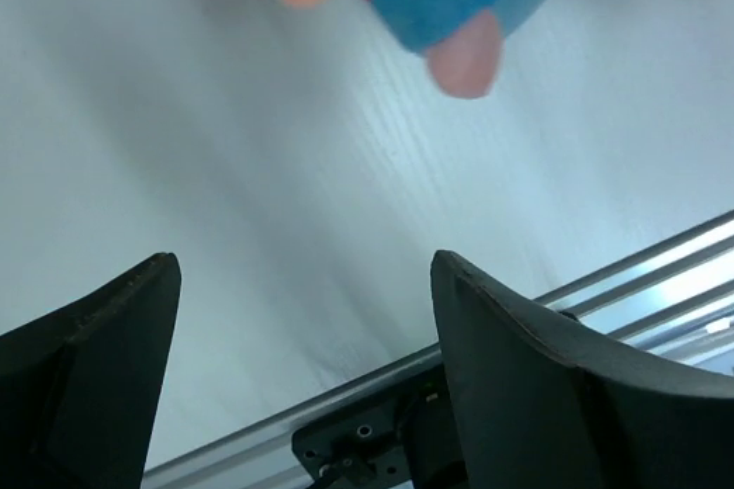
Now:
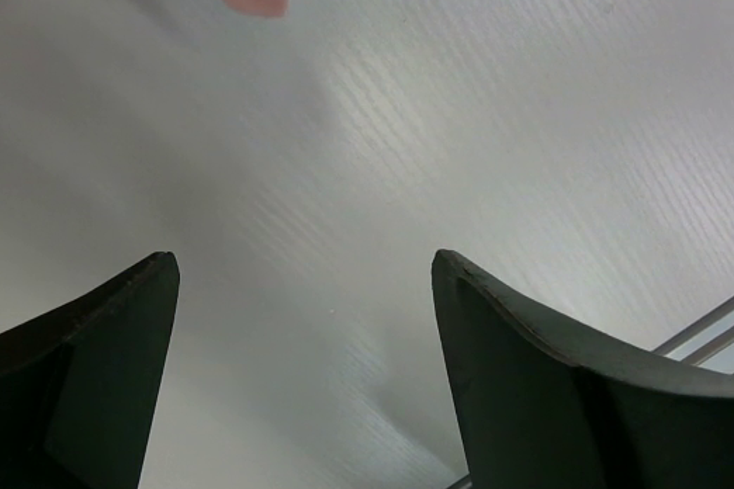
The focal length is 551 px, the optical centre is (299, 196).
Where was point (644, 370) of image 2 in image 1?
on the gripper
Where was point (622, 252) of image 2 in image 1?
[562, 179]
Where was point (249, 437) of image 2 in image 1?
[221, 272]
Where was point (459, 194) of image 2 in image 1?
[438, 91]
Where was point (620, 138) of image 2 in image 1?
[576, 75]
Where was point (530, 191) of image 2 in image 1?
[496, 104]
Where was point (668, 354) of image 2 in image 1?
[586, 288]
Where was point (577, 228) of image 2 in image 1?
[528, 147]
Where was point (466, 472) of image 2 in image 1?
[395, 358]
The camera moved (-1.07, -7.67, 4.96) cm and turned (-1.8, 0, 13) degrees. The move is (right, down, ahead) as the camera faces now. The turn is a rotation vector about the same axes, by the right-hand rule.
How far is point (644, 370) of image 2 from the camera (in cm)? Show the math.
Same point in image 1: it moves with the camera, so can't triangulate
Depth: about 7.0 cm
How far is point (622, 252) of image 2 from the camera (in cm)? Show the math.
Same point in image 1: (562, 179)
Lens distortion: small
Without the rotation = (562, 179) rotated by (1.8, 0, -13) degrees = (550, 103)
Disparity in y = 103 - 252 = -149 px
Pixels from centre = 103 - 196 = -93 px
Depth = (focal length * move down - pixels from centre * move ahead) / disparity = (551 * (-7.67) - (-93) * 4.96) / (-149) = (-4226.17 - (-461.28)) / (-149) = -3764.89 / (-149) = 25.3 cm
